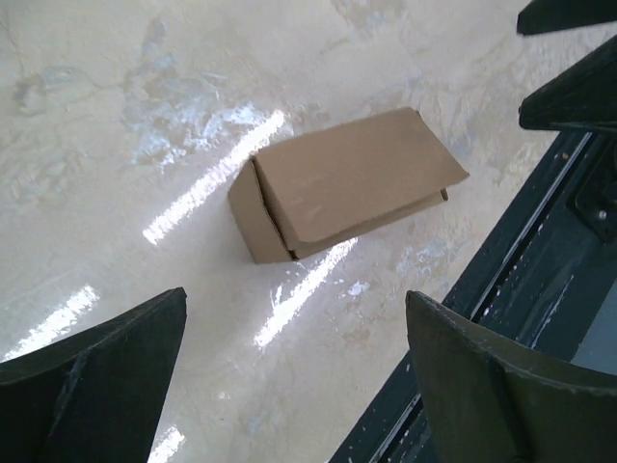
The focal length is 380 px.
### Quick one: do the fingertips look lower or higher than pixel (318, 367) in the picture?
higher

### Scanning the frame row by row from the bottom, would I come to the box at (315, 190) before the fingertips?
no

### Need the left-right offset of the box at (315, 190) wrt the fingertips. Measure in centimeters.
1 centimeter to the right

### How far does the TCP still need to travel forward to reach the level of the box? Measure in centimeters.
around 7 centimeters

